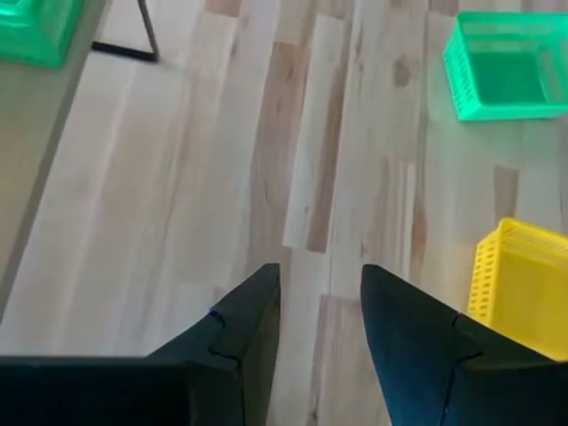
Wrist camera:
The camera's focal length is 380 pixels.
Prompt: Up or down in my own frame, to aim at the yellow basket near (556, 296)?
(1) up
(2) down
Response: 2

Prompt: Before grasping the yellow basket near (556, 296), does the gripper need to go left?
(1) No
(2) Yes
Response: 1

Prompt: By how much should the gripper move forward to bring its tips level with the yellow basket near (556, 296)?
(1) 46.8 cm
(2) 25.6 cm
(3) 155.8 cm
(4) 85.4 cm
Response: 2

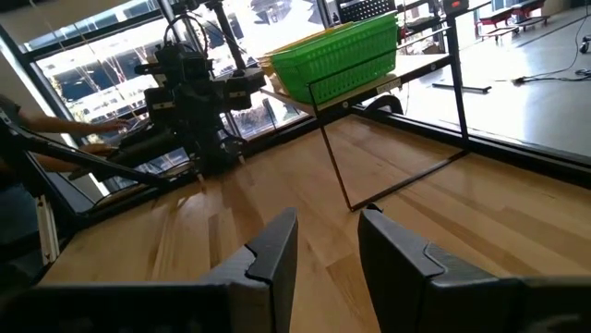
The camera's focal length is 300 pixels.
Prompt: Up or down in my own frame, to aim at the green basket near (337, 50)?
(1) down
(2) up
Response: 2

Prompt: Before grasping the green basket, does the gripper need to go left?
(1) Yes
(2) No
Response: 2

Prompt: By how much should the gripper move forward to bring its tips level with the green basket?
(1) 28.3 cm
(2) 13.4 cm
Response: 1

